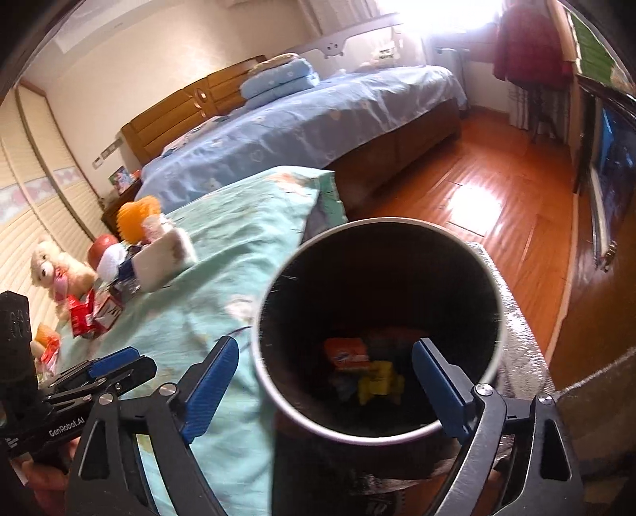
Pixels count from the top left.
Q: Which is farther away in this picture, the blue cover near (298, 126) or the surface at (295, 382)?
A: The blue cover near (298, 126).
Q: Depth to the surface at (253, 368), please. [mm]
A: Roughly 166mm.
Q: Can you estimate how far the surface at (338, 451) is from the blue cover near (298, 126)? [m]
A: Roughly 0.753m.
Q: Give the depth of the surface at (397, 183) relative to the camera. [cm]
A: Roughly 108.3cm.
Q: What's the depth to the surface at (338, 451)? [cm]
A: Roughly 13.7cm.
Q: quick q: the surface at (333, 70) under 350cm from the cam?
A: Yes.
